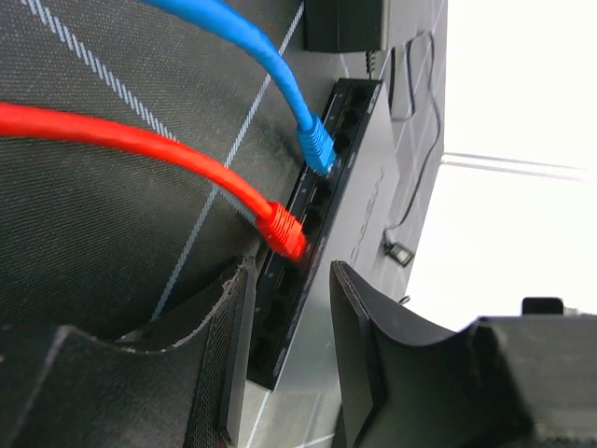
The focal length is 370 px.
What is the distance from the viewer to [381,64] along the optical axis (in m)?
0.258

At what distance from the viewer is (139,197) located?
99 mm

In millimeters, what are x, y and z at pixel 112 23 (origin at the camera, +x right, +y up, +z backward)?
(-43, 46, -83)

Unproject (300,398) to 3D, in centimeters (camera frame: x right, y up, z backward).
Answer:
(0.1, -11.8, -25.1)

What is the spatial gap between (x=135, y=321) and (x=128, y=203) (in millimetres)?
36

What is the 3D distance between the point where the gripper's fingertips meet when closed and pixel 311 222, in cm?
2.8

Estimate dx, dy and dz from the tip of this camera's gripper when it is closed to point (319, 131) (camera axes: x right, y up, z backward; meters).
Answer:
(0.012, 0.058, -0.004)

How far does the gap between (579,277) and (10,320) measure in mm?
750

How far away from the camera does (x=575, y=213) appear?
2.109 ft

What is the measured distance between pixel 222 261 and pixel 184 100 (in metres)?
0.060

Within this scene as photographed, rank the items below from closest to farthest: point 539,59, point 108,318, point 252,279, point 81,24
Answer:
point 81,24, point 108,318, point 252,279, point 539,59

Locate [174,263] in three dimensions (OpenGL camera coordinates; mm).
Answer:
(-40, -12, -116)

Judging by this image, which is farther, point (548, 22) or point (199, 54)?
point (548, 22)

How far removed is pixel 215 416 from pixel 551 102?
2.160 feet

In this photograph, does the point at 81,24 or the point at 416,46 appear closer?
the point at 81,24

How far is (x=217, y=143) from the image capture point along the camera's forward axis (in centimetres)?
12.3

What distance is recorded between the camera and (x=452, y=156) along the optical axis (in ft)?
2.450

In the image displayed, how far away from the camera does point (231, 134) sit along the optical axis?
129mm

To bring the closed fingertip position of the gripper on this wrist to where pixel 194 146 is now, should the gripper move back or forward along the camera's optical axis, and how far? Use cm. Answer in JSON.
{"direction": "back", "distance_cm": 3.6}

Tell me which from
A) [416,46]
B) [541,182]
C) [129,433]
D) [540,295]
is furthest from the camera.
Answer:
[541,182]

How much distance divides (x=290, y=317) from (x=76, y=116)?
0.347ft

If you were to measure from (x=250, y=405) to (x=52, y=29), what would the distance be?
17.3cm

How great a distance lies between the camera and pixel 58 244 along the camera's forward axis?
0.082m

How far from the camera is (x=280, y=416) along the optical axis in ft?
0.735

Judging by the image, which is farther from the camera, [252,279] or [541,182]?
[541,182]

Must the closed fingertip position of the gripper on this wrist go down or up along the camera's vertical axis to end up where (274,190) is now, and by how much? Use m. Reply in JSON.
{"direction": "up", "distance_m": 0.034}

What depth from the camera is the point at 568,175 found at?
0.665 meters
